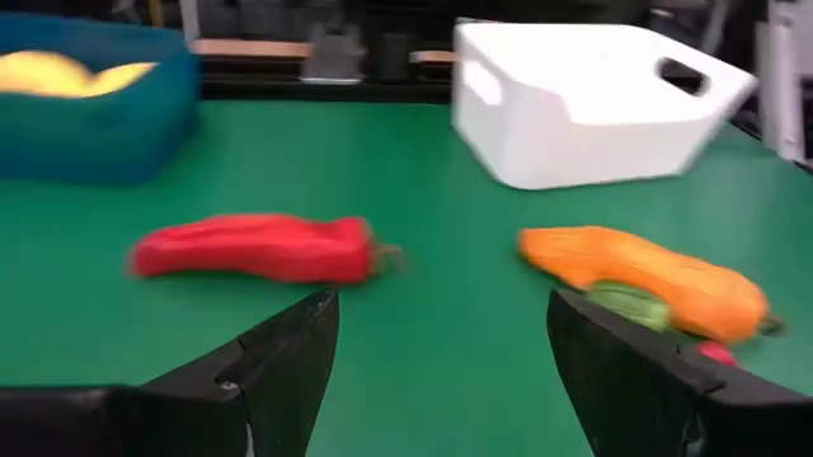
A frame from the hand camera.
(1) Teleop here, how wide is the pepper so I can set the jaws?
Solution: 1.2 inches
(2) how long the pepper in real life
Solution: 5.4 inches
(3) How far is the pepper from me, looking through this camera?
Solution: 8.0 inches
(4) Please report the distance between the lens and the orange carrot.
Solution: 8.4 inches
